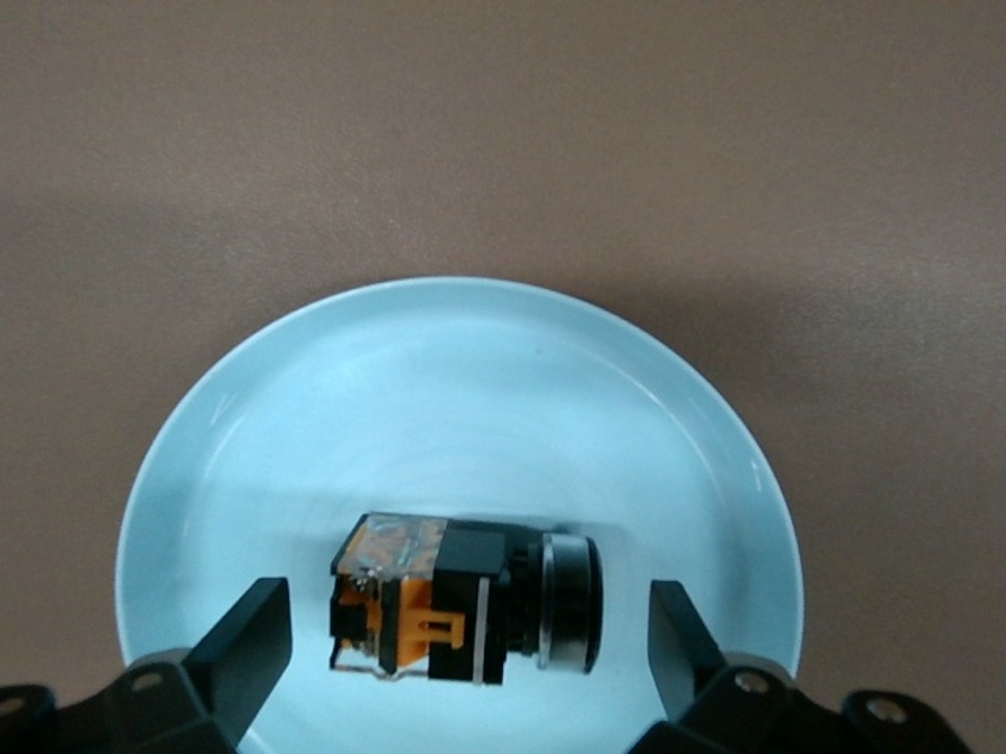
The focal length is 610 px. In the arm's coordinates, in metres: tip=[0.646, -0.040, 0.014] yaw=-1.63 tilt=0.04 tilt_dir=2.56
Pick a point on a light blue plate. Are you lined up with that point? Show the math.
Light blue plate: at (448, 396)
Spot straight below the gripper: (469, 613)
Error right in the image ≈ -0.004 m
Error up in the image ≈ 0.058 m
Image right, in the arm's axes = (cos(yaw), sin(yaw)) = (cos(-1.63), sin(-1.63)) = (-0.059, -0.998)
Image up, in the arm's axes = (-sin(yaw), cos(yaw)) = (0.998, -0.059)
Move = error right * image right + error up * image up = -0.004 * (-0.059, -0.998) + 0.058 * (0.998, -0.059) = (0.058, 0.001) m
New position = tip + move = (0.646, -0.040) + (0.058, 0.001) = (0.704, -0.039) m
Length of the move = sqrt(0.058^2 + 0.001^2) = 0.058 m
Lined up (within 0.02 m)? 0.058 >= 0.02, so no
